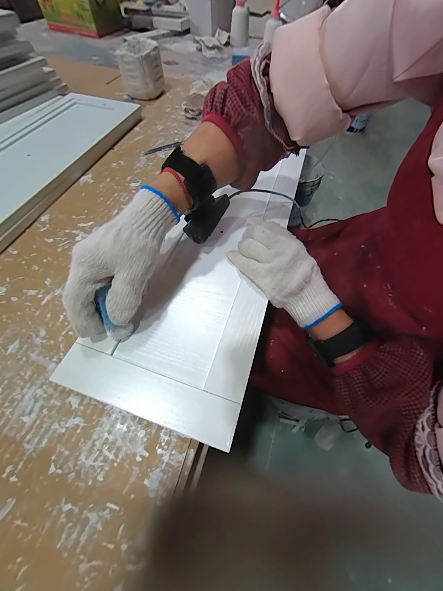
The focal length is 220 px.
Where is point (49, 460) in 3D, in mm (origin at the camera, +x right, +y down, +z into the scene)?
(-148, 141, 190)

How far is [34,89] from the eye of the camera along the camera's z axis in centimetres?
50.0

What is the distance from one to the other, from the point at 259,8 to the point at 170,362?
2597 mm

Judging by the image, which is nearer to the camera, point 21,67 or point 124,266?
point 124,266

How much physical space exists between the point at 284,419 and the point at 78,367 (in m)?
0.91

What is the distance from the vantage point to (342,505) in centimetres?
77.7

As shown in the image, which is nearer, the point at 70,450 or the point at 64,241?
the point at 70,450

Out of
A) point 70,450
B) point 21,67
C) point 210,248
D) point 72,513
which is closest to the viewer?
point 72,513

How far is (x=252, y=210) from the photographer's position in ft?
1.18

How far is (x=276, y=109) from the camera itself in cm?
22.1

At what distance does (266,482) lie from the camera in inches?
32.26

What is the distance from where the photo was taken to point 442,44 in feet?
0.50

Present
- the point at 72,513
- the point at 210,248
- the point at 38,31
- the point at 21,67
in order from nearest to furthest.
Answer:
the point at 72,513
the point at 210,248
the point at 21,67
the point at 38,31

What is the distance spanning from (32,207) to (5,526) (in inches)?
14.41

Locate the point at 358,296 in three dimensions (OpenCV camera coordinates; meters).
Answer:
(0.180, 0.002, 0.290)

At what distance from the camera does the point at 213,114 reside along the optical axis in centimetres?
23.3

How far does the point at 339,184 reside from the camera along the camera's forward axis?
63.18 inches

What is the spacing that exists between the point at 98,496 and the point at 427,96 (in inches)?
17.20

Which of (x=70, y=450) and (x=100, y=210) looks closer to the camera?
(x=70, y=450)

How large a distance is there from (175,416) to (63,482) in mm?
101

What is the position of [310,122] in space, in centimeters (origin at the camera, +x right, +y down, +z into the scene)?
(8.8, -17.0, 21.8)

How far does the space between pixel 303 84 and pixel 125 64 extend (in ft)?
1.80

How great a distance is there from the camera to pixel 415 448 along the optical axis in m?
0.20
